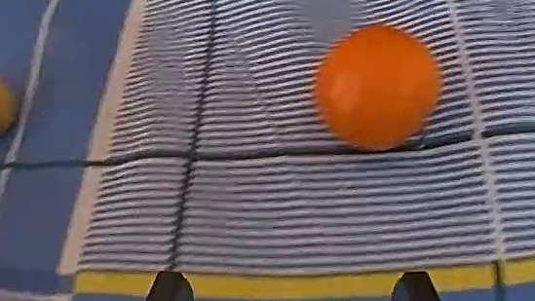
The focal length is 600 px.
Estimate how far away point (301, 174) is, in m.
0.19
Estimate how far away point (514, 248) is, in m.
0.16
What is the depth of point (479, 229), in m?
0.17
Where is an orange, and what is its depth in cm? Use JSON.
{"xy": [377, 82], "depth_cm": 17.0}
